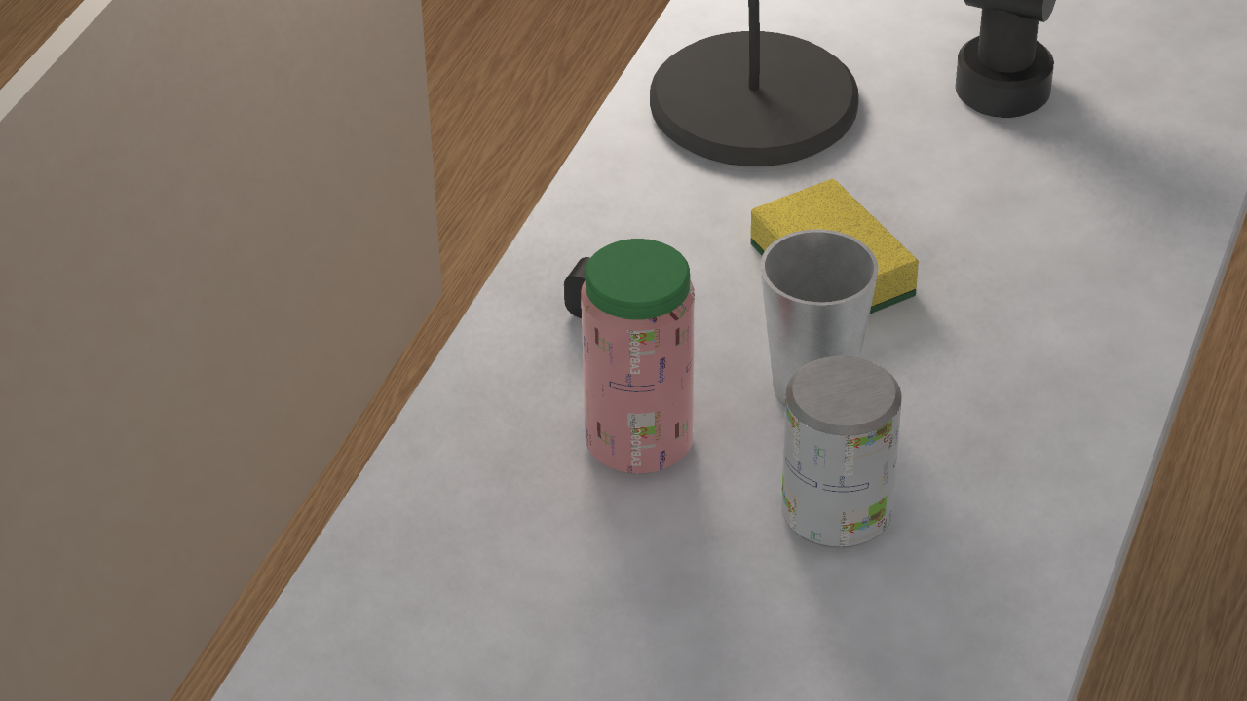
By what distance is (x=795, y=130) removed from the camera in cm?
210.1

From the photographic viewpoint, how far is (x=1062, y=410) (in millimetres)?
1890

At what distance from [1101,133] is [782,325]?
0.420 meters

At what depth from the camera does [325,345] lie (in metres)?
2.663

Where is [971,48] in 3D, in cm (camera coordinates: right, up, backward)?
(27.4, 23.8, -215.0)

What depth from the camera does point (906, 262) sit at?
1958 millimetres

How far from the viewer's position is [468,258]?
2979 millimetres

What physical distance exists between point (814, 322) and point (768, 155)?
0.977 feet

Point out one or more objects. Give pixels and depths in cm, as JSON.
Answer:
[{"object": "jar", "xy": [638, 355], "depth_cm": 176.9}, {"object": "cup", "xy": [815, 299], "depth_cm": 189.4}]

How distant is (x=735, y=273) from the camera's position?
200.4 cm

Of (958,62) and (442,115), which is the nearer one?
(958,62)

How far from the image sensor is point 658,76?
2.156 metres

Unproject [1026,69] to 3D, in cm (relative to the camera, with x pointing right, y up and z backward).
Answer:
(31.4, 21.9, -212.8)

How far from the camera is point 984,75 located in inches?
83.59

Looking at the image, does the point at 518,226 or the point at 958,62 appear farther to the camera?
the point at 518,226

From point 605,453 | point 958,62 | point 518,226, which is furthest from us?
point 518,226

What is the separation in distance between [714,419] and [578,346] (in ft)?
0.401

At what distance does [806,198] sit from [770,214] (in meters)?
0.033
